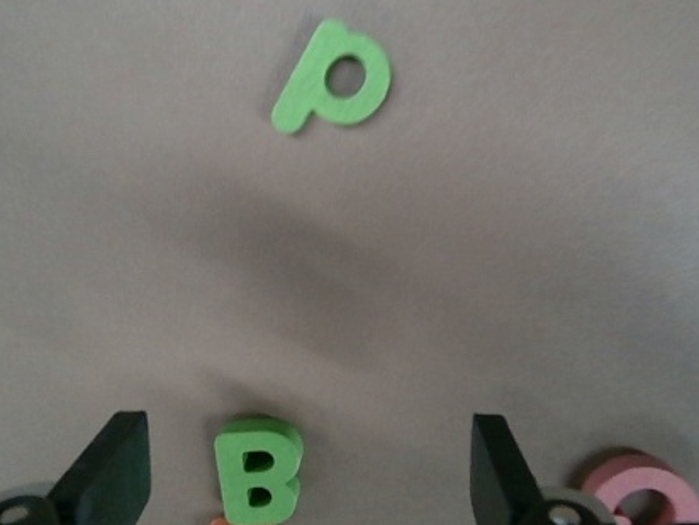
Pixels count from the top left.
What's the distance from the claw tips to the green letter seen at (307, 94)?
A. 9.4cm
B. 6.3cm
A.
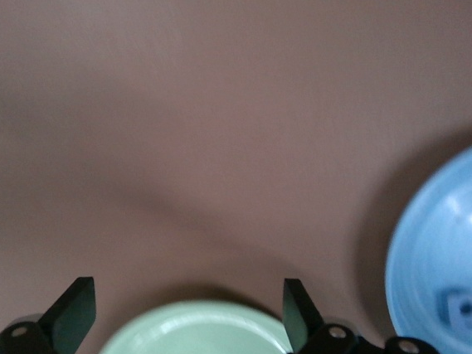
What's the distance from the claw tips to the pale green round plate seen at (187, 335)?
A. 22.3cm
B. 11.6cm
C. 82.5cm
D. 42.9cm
B.
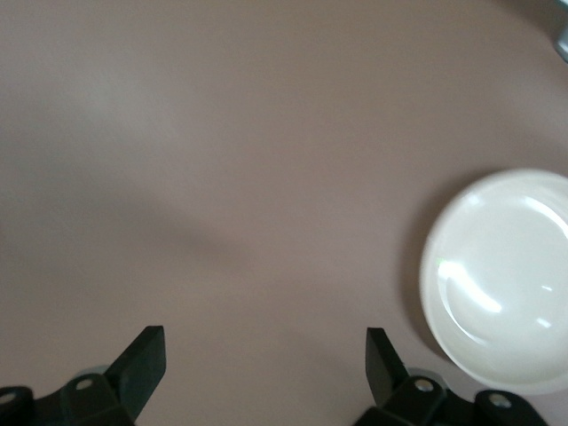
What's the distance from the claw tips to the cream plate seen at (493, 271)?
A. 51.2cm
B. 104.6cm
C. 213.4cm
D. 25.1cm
D.
